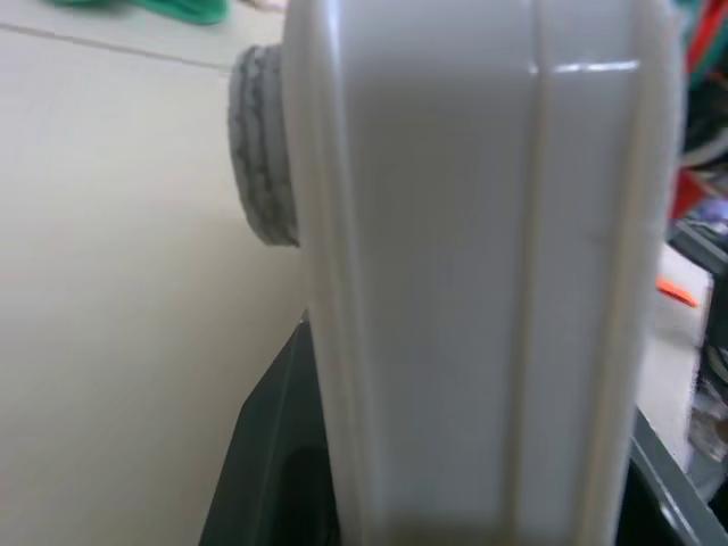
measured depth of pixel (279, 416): 0.062 m.
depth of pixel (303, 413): 0.063 m.
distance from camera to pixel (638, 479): 0.063 m.
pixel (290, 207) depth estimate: 0.061 m.
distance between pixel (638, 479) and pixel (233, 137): 0.074 m.
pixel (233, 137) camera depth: 0.060 m.
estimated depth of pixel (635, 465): 0.064 m.
